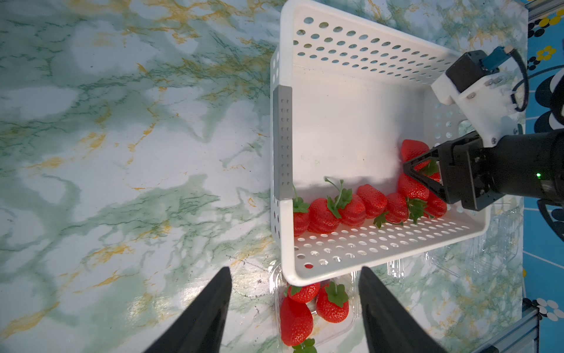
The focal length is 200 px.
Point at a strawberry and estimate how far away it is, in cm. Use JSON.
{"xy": [296, 319], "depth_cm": 22.1}
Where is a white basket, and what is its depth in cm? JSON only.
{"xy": [345, 111], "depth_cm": 26.9}
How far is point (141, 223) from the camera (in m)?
0.183
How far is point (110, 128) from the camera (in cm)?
17.2
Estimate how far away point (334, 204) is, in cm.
23.4
